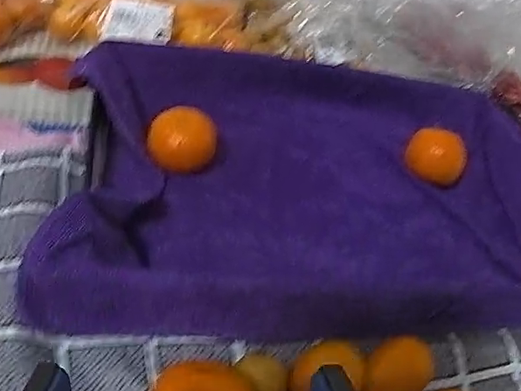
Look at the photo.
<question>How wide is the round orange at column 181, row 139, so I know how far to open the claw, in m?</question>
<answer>0.041 metres</answer>
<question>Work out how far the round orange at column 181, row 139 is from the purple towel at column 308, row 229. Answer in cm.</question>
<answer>9.0 centimetres</answer>
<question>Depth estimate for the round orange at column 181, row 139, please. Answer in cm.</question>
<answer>30.5 centimetres</answer>
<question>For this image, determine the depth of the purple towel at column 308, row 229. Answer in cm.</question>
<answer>30.9 centimetres</answer>
